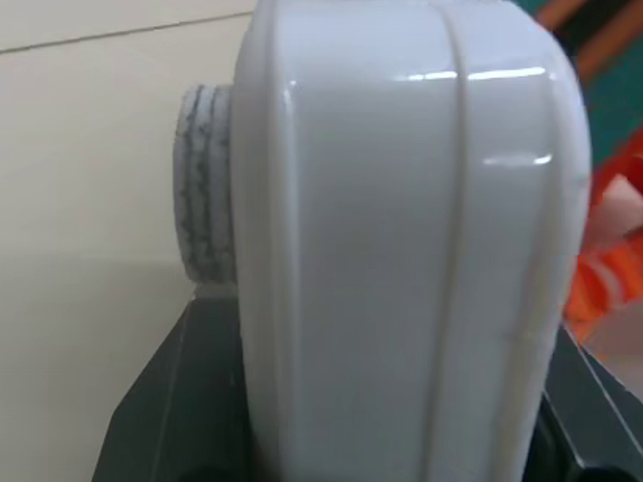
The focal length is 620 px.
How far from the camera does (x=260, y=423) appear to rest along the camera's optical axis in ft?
0.191

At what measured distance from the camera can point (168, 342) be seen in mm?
71

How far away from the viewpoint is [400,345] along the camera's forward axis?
0.056m

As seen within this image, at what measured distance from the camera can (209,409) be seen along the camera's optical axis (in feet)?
0.199

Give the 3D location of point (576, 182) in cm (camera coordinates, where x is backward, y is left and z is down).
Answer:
(-5.8, -2.4, -0.5)

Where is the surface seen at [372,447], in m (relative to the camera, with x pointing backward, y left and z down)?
(-0.057, -0.005, 0.019)

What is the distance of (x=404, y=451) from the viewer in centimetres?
5.7

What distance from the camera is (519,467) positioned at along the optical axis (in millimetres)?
59

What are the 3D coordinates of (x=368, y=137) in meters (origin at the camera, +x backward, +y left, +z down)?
(-0.055, -0.004, -0.009)

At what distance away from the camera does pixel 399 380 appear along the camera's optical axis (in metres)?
0.056

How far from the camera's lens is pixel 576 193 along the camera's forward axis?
2.29 inches

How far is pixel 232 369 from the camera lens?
6.6 cm

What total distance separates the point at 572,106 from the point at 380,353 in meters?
0.029
